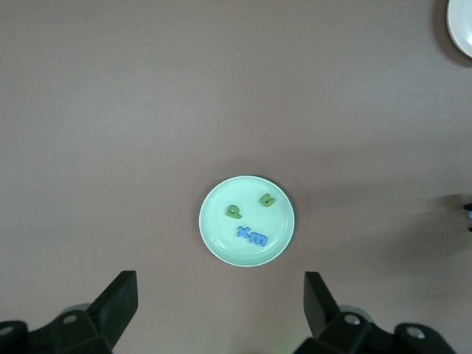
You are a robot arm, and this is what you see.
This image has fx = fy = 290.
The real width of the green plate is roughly 20.0 cm.
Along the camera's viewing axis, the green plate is 62.8 cm out.
